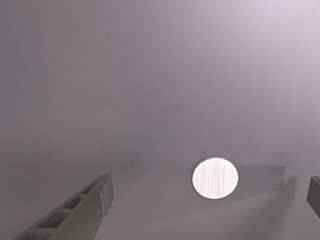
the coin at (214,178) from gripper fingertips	0.011 m
